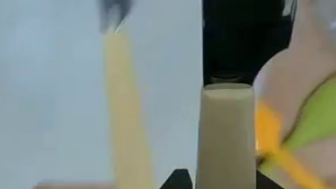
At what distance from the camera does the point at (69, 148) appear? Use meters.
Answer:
0.238 m
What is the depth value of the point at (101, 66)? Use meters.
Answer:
0.219 m
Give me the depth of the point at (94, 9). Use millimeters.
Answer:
205 mm
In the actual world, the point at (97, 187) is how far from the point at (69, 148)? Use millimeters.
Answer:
37 mm
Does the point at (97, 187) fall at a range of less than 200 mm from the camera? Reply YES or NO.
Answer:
NO
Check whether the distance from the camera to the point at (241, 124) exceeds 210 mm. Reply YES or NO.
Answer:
NO
